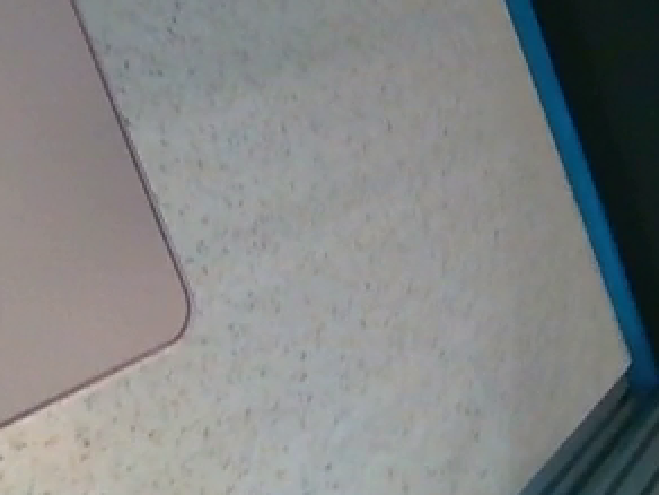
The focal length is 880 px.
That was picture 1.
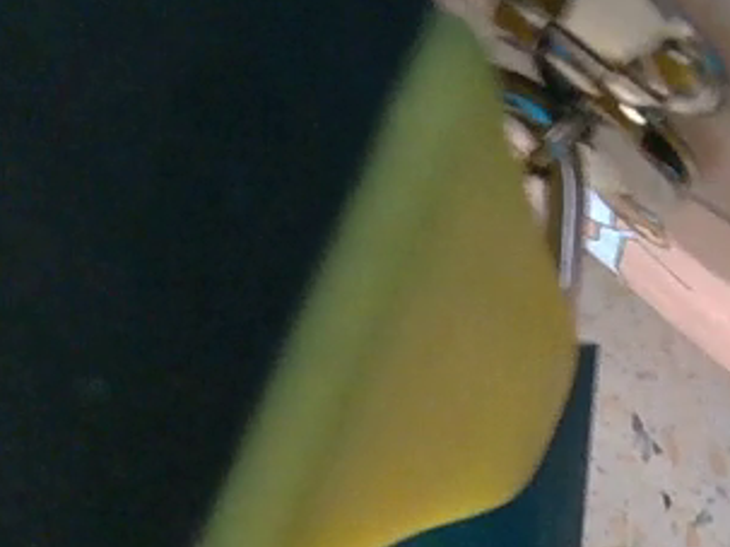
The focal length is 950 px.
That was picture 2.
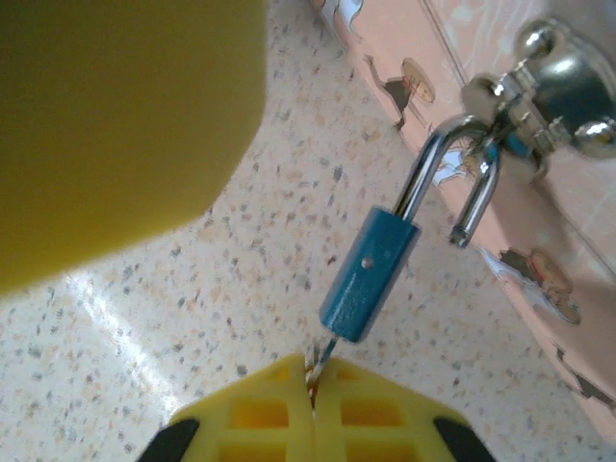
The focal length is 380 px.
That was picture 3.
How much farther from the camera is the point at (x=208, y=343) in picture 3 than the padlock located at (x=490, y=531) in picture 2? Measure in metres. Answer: 0.049
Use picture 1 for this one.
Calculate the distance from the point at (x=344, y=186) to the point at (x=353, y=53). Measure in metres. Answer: 0.089
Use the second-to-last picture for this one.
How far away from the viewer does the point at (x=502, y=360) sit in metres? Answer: 0.065
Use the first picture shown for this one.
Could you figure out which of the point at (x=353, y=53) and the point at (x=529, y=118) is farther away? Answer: point at (x=529, y=118)
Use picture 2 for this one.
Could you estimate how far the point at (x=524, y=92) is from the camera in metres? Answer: 0.079
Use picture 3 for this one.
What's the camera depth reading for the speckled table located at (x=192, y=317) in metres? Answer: 0.128
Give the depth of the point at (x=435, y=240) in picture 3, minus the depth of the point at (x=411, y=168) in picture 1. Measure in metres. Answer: -0.423
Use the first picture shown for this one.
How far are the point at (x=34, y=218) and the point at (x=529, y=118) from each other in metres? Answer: 0.482
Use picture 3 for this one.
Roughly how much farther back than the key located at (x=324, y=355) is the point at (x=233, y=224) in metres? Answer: 0.040
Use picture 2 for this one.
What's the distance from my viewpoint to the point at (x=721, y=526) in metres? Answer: 0.125
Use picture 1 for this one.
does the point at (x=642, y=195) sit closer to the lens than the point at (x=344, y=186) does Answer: No
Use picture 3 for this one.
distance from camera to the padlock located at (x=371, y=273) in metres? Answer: 0.068
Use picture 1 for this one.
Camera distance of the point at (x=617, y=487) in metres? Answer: 0.652
